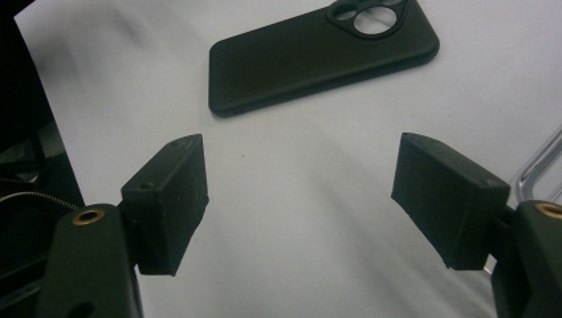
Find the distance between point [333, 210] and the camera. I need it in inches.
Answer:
6.4 inches
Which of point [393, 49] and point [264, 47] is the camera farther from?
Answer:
Point [264, 47]
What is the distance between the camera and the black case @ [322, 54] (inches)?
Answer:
8.0 inches
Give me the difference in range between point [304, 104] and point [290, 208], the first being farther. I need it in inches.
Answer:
1.3 inches
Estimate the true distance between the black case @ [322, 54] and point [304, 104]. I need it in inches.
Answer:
1.5 inches
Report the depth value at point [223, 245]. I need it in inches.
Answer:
6.7 inches
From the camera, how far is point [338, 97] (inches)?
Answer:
7.7 inches
